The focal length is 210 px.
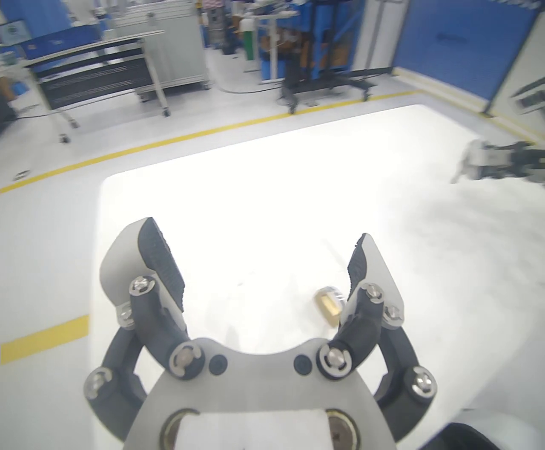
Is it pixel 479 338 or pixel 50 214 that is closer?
pixel 479 338

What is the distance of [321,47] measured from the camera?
7.660ft

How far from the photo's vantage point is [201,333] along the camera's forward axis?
25.3 centimetres

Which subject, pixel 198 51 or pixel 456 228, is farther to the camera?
pixel 198 51

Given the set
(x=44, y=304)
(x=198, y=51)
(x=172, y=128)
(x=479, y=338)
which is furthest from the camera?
(x=198, y=51)

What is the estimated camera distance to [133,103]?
2.70 m

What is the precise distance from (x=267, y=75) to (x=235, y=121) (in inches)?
52.63

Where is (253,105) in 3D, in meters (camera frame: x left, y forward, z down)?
(0.126, 2.388, -1.413)

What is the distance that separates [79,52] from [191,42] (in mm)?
1340

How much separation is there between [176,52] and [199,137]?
1494 mm

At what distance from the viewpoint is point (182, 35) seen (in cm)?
241.1

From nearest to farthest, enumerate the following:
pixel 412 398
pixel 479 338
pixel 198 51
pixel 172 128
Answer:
1. pixel 412 398
2. pixel 479 338
3. pixel 172 128
4. pixel 198 51

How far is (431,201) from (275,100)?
99.96 inches

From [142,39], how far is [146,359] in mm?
2950

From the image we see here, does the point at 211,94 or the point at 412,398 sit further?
the point at 211,94

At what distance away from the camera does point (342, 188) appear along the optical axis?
1.363 ft

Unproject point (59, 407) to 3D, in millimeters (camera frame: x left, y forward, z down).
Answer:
(905, 775, 806)

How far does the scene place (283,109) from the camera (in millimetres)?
2273

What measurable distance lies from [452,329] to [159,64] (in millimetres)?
3515

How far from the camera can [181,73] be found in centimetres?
263.7

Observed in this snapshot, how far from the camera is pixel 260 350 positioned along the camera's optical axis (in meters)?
0.24

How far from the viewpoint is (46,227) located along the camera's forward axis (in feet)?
4.63

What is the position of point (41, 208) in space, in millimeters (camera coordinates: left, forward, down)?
(1815, 1537, -133)
